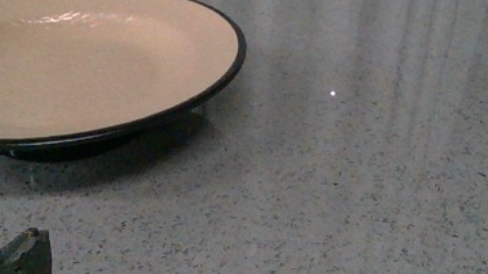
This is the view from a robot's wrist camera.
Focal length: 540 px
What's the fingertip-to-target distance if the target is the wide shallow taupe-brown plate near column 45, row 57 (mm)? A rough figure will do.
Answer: 307
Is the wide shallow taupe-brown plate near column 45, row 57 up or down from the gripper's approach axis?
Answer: down
